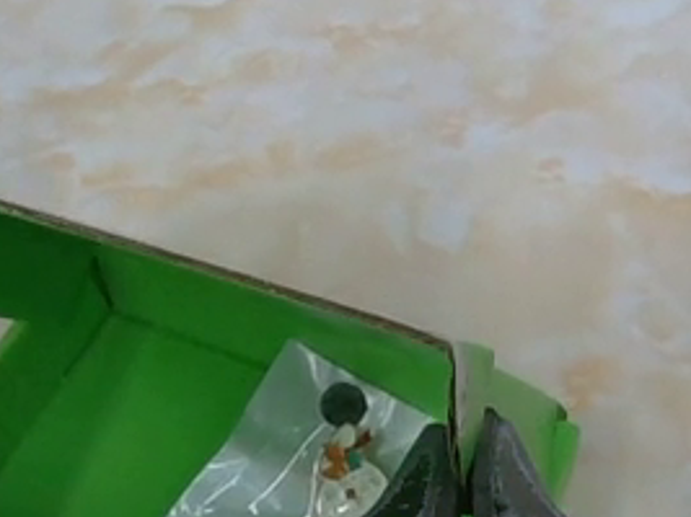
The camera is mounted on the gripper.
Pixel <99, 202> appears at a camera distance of 0.284 m.
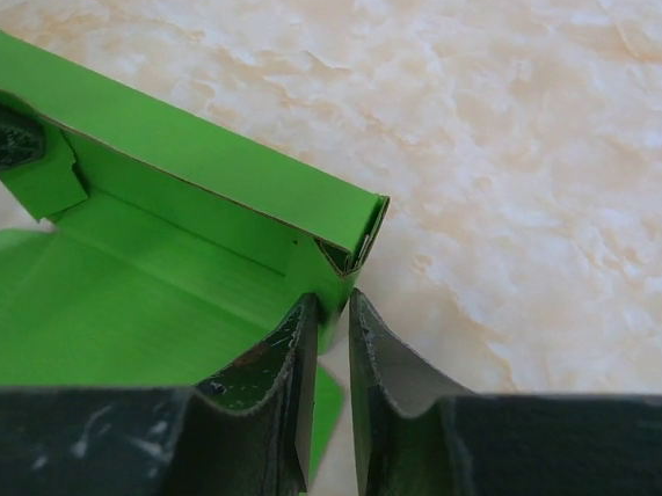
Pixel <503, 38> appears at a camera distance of 0.249 m.
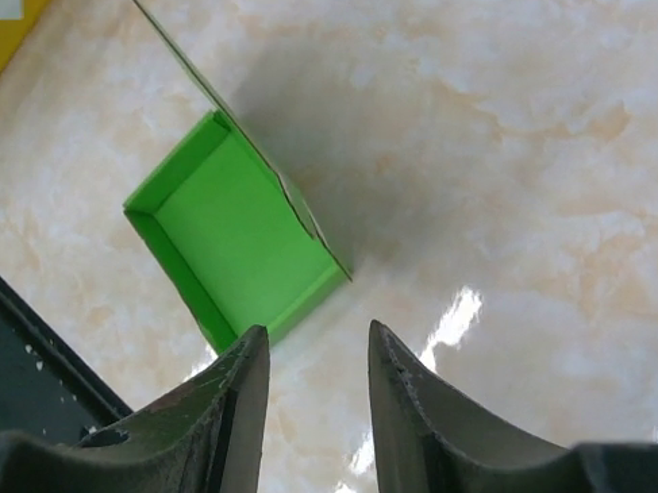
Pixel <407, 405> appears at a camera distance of 0.088 m.
